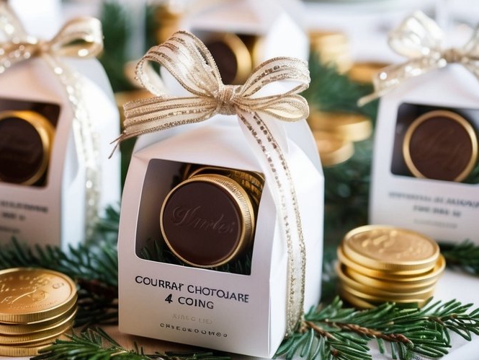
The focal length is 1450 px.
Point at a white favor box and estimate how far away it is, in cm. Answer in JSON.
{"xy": [215, 289], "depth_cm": 57.6}
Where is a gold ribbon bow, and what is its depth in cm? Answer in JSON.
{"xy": [250, 117], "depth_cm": 59.2}
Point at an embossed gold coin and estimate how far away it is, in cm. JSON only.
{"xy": [22, 294], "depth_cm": 59.4}
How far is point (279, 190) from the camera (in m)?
0.574
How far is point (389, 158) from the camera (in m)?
0.672
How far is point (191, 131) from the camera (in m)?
0.604
